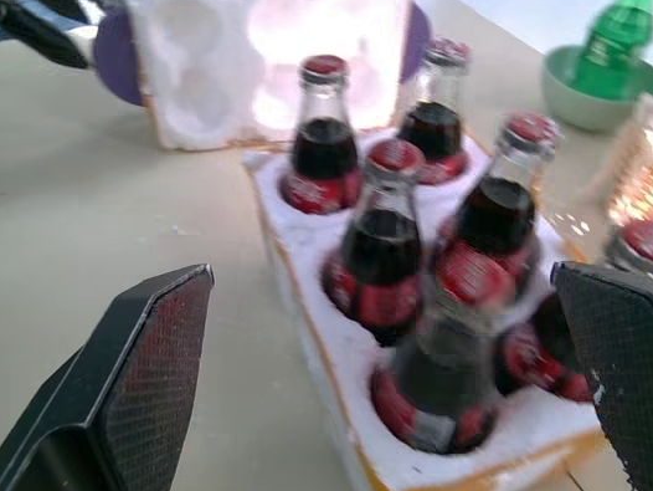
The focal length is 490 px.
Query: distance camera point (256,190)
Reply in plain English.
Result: Roughly 35.5 cm from the viewpoint.
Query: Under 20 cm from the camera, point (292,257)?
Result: nope
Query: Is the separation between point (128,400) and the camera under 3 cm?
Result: nope
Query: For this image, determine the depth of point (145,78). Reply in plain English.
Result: That's 46.0 cm.
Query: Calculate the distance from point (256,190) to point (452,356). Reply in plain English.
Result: Approximately 20.1 cm.
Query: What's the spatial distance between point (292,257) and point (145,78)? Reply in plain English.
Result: Roughly 26.9 cm.
